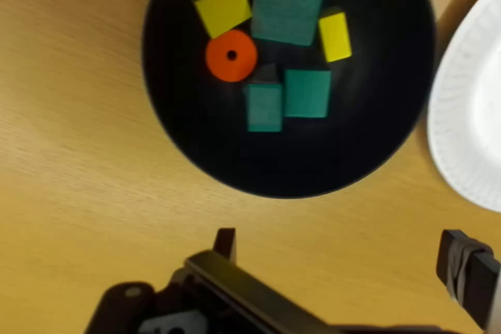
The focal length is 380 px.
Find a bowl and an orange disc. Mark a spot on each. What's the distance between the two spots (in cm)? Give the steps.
Bowl: pixel (296, 165), depth ~ 29.2 cm
Orange disc: pixel (245, 65), depth ~ 27.0 cm
Offset across the image ~ 8.0 cm
Depth offset = 29.2 - 27.0 = 2.2 cm
Distance = sqrt(offset across the image**2 + depth offset**2) = sqrt(8.0**2 + 2.2**2) = 8.3 cm
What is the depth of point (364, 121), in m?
0.29
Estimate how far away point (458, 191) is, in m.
0.33
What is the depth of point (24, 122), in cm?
30.8
